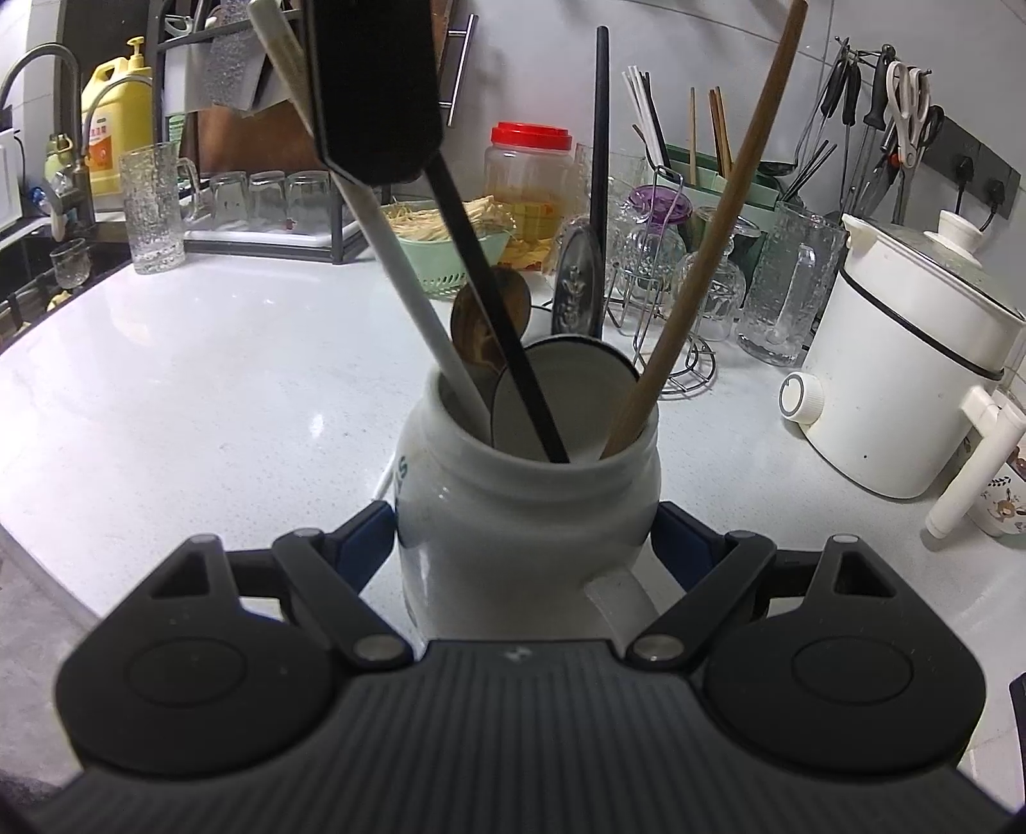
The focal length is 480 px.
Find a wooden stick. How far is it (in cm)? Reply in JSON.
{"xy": [632, 418], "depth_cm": 10.9}
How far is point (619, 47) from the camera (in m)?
0.452
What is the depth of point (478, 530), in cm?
10.5
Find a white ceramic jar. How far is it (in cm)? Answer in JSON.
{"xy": [511, 548], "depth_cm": 10.5}
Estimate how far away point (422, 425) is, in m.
0.113
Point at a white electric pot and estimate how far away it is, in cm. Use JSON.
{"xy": [914, 340], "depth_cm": 23.4}
